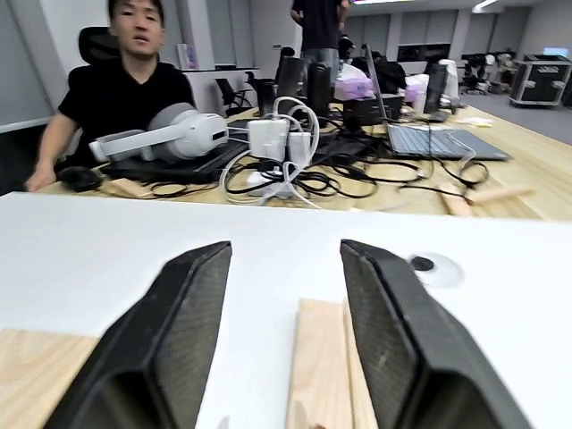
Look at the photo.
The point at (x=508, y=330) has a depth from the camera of 21.6 centimetres.
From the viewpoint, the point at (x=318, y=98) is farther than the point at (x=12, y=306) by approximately 74.3 centimetres.
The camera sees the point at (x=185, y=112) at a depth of 57.4 centimetres.
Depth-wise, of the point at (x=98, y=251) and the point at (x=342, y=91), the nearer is the point at (x=98, y=251).
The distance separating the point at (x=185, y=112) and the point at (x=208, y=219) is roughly 30.8 centimetres.
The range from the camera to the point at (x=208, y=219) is 39.9 centimetres.
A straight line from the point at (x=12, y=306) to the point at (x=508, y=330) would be 44.8 centimetres long.
